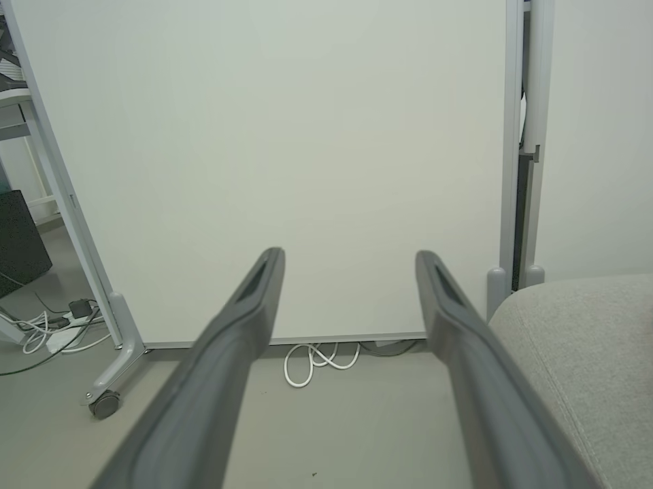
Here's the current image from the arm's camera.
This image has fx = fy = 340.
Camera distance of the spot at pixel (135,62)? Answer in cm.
Looks like 67.9 cm.
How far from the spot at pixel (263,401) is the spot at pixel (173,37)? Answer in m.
0.799 m or so.
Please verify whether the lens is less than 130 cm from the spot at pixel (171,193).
Yes
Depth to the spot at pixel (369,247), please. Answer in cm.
I'd estimate 74.7 cm.
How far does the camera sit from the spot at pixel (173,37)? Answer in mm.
Estimated at 648 mm.
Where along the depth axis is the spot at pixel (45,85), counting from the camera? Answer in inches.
Roughly 28.7 in.
